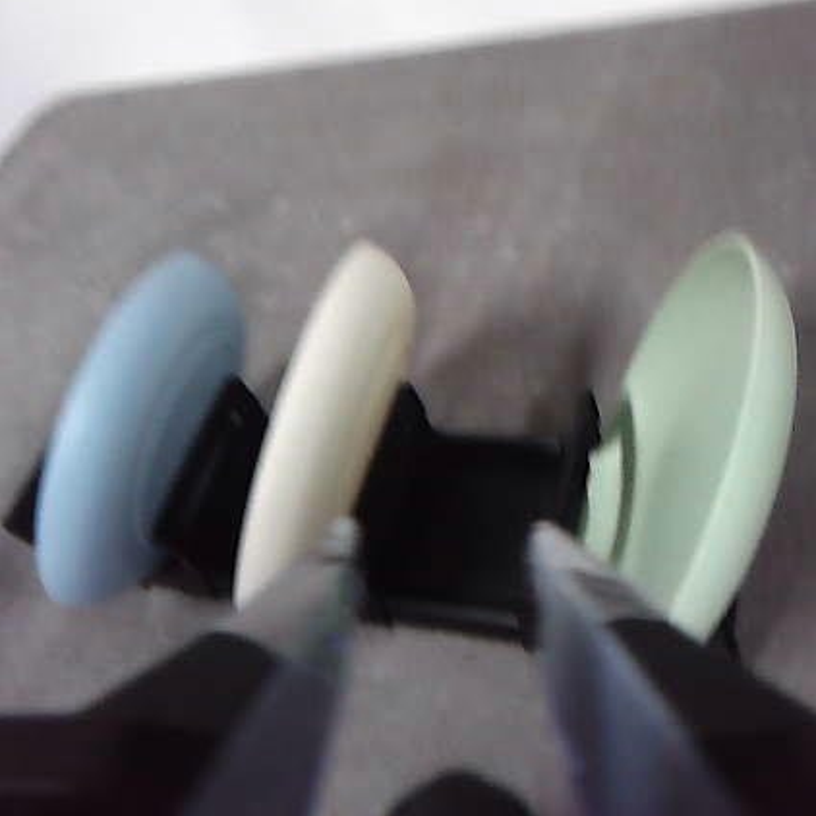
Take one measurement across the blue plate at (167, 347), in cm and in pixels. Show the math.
Real span ≈ 18.3 cm
Edges: (60, 602), (204, 262)
Span in the image = √((204 - 60)² + (602 - 262)²) = 369 px
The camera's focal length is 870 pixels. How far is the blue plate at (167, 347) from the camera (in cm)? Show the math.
Distance = focal length × real span / span in the image = 870 × 18.3 / 369 = 43.1 cm
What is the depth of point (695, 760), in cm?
7.5
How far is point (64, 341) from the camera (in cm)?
72.1
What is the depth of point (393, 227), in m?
0.661
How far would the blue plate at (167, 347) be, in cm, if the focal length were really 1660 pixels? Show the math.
Distance = focal length × real span / span in the image = 1660 × 18.3 / 369 = 82.3 cm
